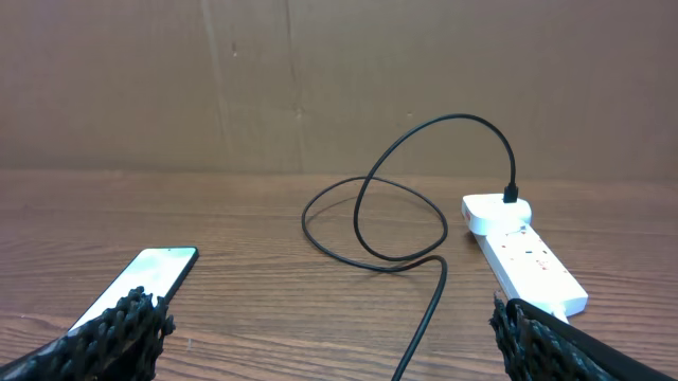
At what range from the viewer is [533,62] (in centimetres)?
50.7

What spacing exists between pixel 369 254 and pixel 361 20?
1.155 feet

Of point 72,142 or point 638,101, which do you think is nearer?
point 638,101

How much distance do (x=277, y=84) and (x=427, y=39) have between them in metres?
0.25

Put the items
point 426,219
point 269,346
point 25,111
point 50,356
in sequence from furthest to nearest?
point 25,111 > point 426,219 > point 269,346 > point 50,356

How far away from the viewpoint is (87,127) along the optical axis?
2.283 feet

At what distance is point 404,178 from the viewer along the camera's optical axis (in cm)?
60.5

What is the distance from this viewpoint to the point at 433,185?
0.57 m

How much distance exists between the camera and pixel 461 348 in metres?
0.29

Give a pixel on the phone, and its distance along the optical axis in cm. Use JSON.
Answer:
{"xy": [143, 277], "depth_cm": 38.2}

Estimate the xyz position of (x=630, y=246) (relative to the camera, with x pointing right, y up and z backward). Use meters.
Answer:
(0.349, -0.067, -0.403)

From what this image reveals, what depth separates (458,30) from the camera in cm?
50.5

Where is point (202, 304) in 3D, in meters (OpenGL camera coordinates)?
(-0.137, -0.118, -0.352)

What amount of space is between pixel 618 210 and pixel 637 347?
261 millimetres

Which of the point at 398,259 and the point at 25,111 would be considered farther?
the point at 25,111

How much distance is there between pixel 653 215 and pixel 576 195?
89mm

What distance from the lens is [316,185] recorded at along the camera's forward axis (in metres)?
0.60

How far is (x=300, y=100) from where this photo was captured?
59.2 cm
